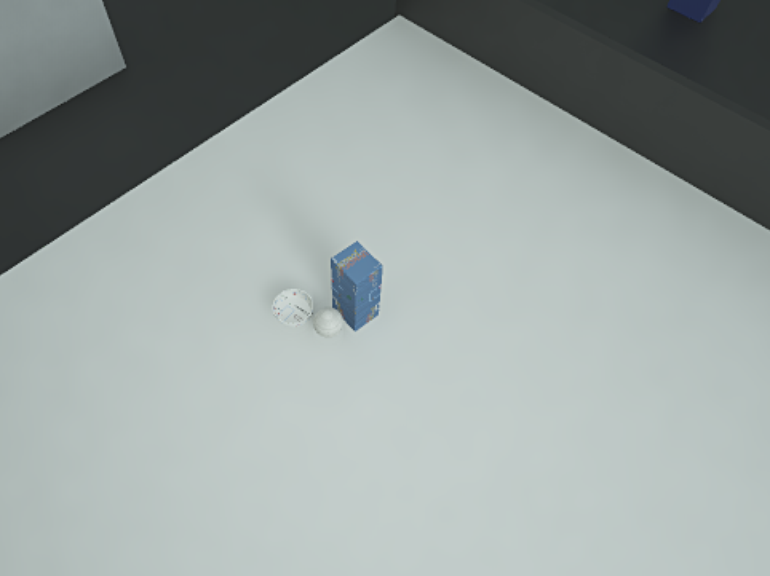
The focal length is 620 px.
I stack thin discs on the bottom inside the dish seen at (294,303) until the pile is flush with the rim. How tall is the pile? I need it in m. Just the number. 0.015
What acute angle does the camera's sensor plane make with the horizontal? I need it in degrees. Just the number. 32
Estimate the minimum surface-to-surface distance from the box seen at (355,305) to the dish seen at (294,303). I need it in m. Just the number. 0.028
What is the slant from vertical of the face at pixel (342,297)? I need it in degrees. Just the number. 0
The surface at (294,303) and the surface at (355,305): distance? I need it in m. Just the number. 0.121
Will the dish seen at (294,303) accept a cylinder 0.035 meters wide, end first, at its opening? yes
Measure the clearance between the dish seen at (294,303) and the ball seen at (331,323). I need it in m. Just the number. 0.007
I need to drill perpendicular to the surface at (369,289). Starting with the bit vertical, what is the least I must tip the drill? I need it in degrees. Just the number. 90
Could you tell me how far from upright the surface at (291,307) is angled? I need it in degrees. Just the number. 89
